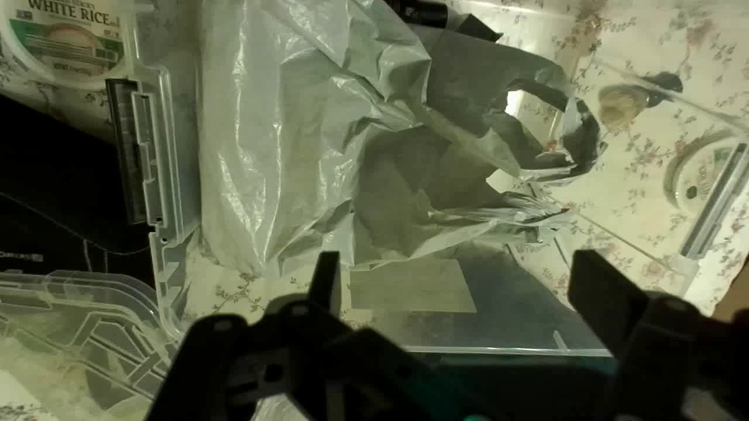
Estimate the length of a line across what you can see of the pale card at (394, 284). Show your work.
Real span ≈ 16.1 cm
Endpoints: (350, 284), (467, 284)
Apparent span = 467 - 350 = 117 px
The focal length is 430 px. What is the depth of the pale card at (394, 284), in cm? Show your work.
Distance = focal length · real span / apparent span = 430 · 16.1 / 117 = 59.2 cm
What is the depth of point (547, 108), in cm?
62.6
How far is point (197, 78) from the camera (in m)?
0.365
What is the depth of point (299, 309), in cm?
11.5
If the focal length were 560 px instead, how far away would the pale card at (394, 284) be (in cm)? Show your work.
Distance = focal length · real span / apparent span = 560 · 16.1 / 117 = 77.1 cm
